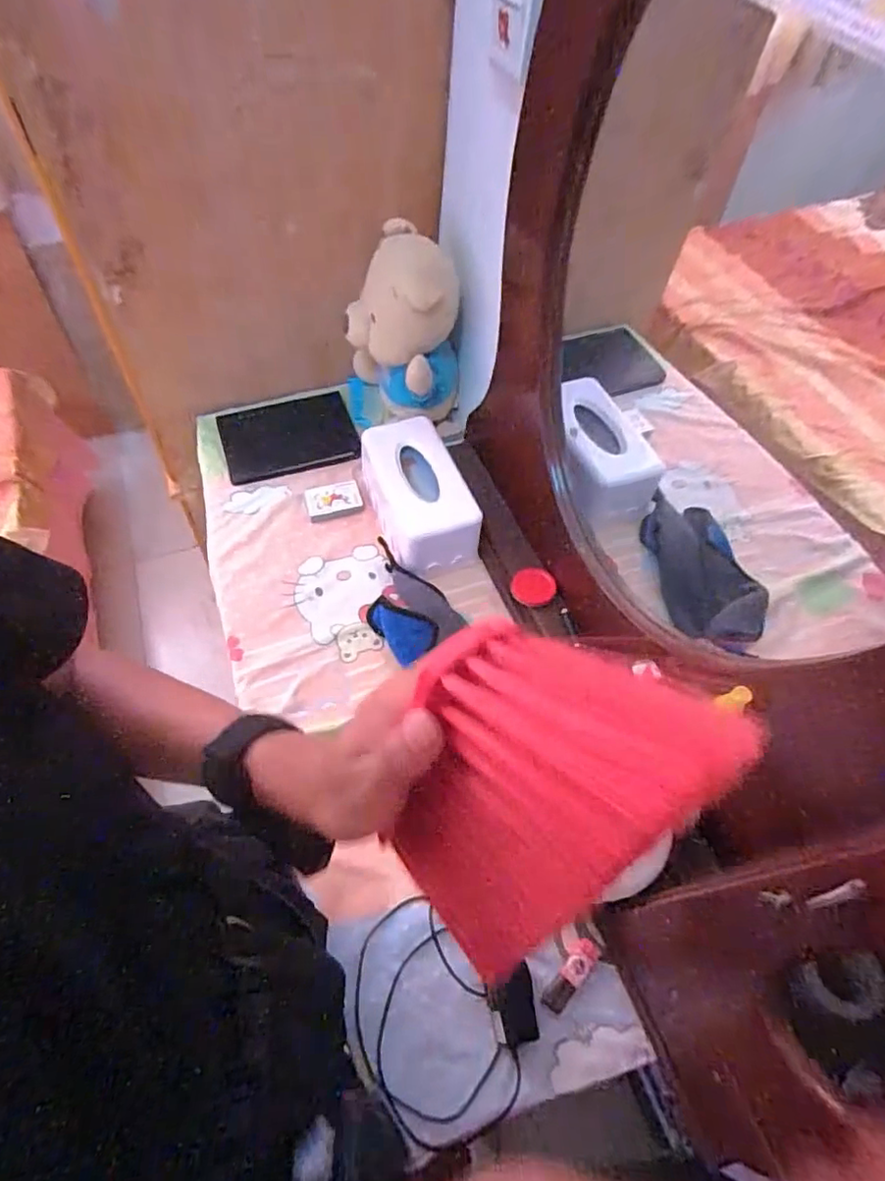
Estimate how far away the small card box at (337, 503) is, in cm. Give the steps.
Edges: (305, 508), (361, 495)
Physical span ≈ 9.9 cm
Span in pixels = √((361 − 305)² + (508 − 495)²) = 57 px
Focal length ≈ 580 px
Depth = focal length × physical span ÷ span in pixels = 580 × 9.9 ÷ 57 = 100.7 cm
